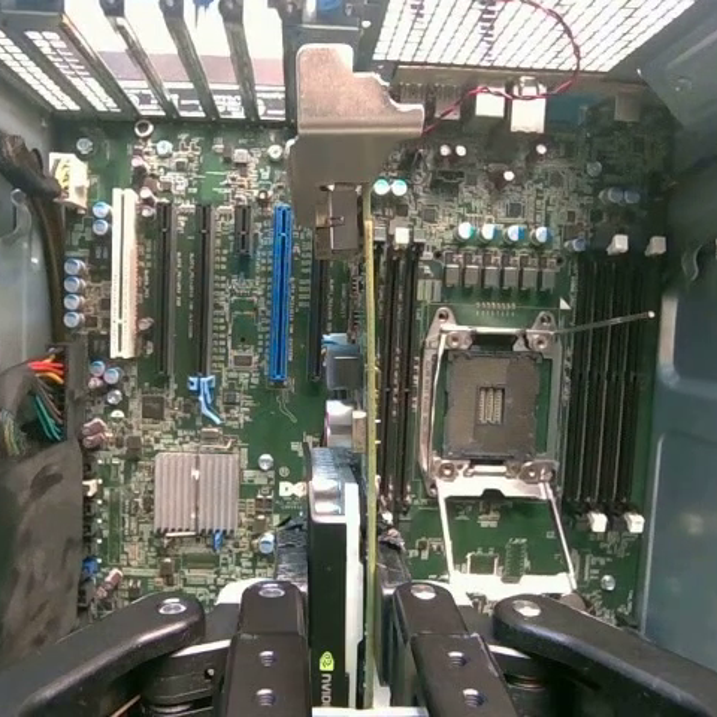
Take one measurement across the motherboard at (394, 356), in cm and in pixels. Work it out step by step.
Real span ≈ 30.6 cm
Endpoints: (89, 354), (653, 359)
Span in the image = √((653 - 89)² + (359 - 354)²) = 564 px
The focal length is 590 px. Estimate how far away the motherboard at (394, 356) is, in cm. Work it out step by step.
Depth = focal length · real span / span in the image = 590 · 30.6 / 564 = 32.0 cm
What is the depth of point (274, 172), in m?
0.311
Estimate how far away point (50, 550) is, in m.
0.259
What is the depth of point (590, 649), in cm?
8.7
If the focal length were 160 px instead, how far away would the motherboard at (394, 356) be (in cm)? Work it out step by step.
Depth = focal length · real span / span in the image = 160 · 30.6 / 564 = 8.7 cm
